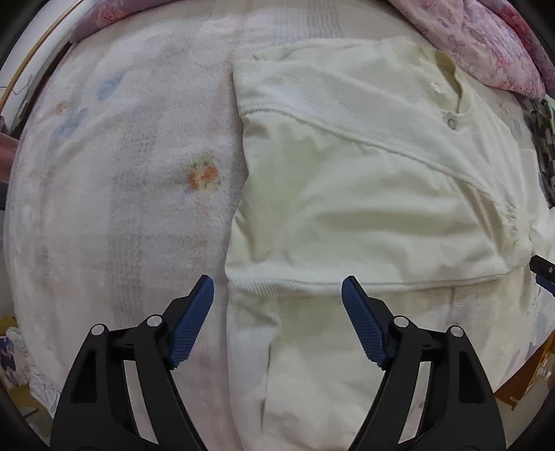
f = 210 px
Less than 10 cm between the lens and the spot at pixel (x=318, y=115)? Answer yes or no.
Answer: No.
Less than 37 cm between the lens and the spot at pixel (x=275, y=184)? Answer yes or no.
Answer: Yes.
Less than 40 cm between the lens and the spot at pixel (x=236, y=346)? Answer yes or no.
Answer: Yes.
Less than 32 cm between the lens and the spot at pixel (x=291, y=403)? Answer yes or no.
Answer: Yes.
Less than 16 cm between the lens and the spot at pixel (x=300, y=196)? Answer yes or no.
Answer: No.
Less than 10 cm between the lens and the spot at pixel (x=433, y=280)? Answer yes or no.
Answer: No.
